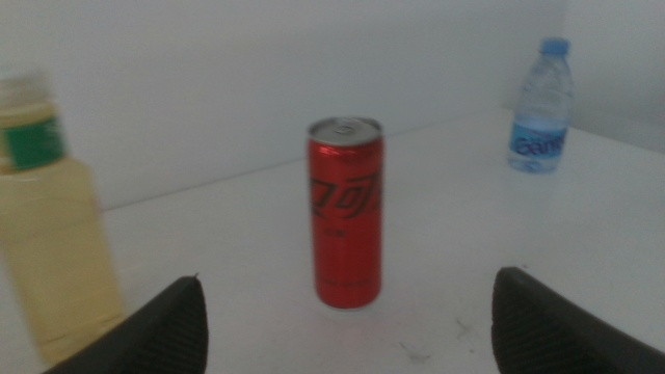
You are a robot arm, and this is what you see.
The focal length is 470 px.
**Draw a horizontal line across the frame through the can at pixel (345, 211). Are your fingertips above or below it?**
Below.

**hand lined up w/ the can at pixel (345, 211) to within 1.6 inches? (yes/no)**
No.

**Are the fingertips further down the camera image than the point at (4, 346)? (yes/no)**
No.

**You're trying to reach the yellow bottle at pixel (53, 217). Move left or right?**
Left.

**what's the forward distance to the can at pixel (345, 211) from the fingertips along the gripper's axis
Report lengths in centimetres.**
19.3 centimetres.

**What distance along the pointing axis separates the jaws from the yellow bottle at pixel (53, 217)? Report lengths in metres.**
0.167 metres.

